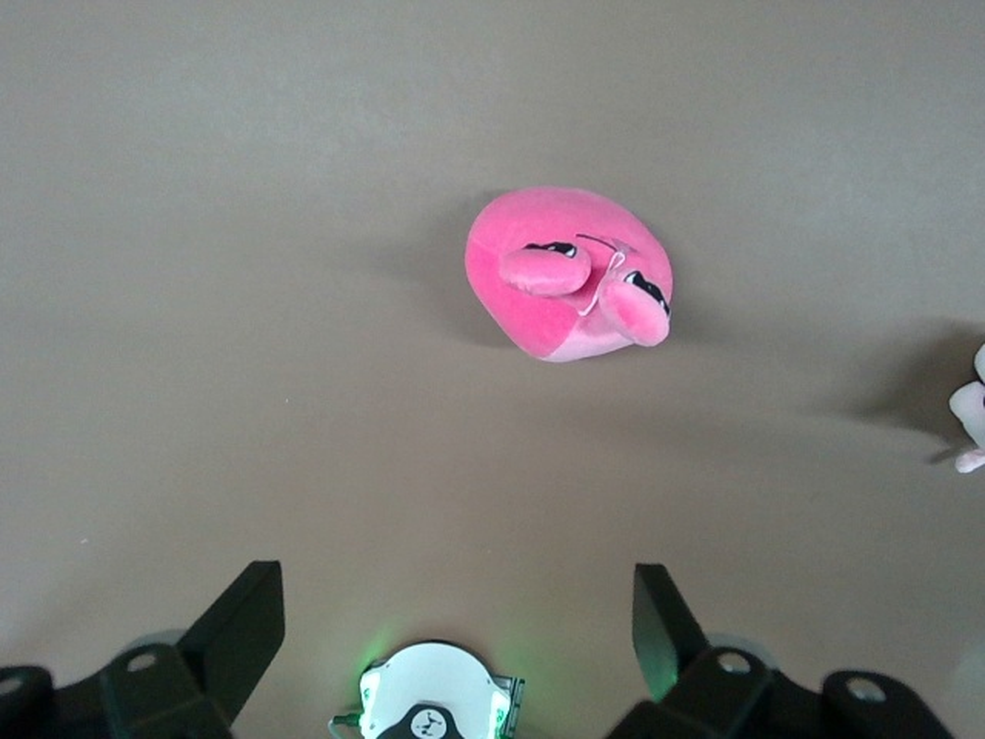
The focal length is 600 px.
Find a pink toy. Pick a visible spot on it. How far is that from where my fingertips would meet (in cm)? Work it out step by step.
Where the fingertips would meet: pixel (459, 601), depth ~ 16.4 cm
Pink toy: pixel (570, 273), depth ~ 39.1 cm
Ahead = object depth - fingertip depth = 39.1 - 16.4 = 22.7 cm
Right of the fingertips ~ 5.8 cm
Down from the fingertips ~ -12.9 cm
Distance = sqrt(ahead**2 + right**2 + down**2) = sqrt(22.7**2 + 5.8**2 + (-12.9)**2) = 26.7 cm
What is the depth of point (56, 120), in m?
0.570
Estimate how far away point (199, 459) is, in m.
0.661
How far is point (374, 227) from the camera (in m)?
0.581
